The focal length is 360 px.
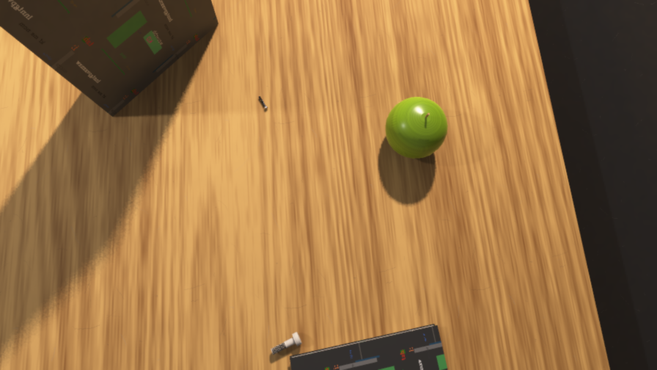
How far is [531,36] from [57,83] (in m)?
0.697

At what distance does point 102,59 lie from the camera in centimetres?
40.3

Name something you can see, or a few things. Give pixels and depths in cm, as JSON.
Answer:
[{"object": "bolt", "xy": [287, 343], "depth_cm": 43.3}]

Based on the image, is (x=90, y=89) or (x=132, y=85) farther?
(x=132, y=85)

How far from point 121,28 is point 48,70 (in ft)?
0.585

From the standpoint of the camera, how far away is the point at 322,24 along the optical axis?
21.30 inches

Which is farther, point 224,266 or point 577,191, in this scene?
point 577,191

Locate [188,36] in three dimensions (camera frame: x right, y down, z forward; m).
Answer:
(-0.190, -0.202, 0.492)

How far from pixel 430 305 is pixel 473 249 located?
0.096m

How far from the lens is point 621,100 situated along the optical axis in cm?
56.5

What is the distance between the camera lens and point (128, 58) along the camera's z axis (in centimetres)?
43.2

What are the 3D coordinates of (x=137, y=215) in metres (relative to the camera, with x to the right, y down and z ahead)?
(-0.242, 0.039, 0.459)

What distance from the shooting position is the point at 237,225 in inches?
18.43

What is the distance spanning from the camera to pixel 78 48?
0.369 m

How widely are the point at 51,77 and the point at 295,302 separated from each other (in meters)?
0.441

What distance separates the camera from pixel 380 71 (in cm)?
53.4

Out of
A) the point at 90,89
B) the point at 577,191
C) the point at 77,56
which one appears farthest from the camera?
the point at 577,191

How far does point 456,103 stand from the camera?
0.535m
